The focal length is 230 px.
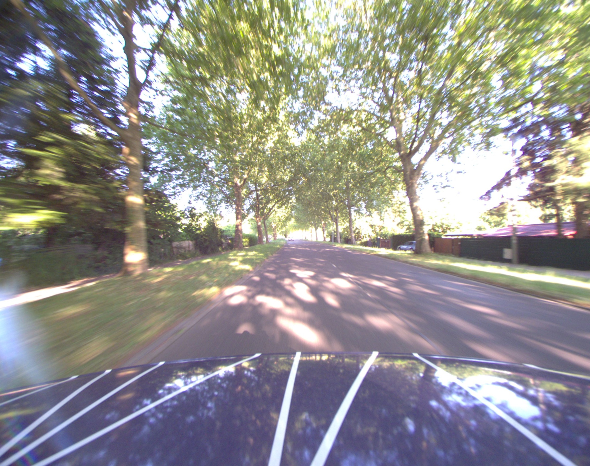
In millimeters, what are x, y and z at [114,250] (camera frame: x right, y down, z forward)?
(-10502, 1050, 13387)

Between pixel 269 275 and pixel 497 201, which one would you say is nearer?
pixel 269 275

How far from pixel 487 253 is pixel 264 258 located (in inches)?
655

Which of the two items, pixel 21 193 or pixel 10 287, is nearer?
pixel 21 193

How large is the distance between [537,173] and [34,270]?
28016 mm

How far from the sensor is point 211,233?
2547 centimetres

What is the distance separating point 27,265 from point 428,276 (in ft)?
55.1

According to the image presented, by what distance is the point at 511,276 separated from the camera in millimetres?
8626

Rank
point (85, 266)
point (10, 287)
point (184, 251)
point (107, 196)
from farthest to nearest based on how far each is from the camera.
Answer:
point (184, 251), point (85, 266), point (10, 287), point (107, 196)

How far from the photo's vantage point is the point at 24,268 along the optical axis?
9.16 meters

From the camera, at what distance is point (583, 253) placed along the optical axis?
1108cm

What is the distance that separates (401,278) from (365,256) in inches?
331

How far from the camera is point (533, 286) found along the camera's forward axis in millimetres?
6409

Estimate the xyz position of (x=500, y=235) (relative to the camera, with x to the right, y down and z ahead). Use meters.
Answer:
(17.37, 0.24, 18.85)

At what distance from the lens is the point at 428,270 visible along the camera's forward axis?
9.75m

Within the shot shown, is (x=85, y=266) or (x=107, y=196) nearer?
(x=107, y=196)

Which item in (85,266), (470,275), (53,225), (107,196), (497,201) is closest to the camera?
(53,225)

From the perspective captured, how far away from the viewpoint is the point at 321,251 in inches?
881

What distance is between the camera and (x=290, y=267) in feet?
38.4

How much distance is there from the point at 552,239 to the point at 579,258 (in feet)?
15.2

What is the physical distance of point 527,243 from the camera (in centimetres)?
1382

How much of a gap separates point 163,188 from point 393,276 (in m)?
20.5

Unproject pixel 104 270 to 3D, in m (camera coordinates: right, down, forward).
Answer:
(-10.24, 2.00, 12.33)
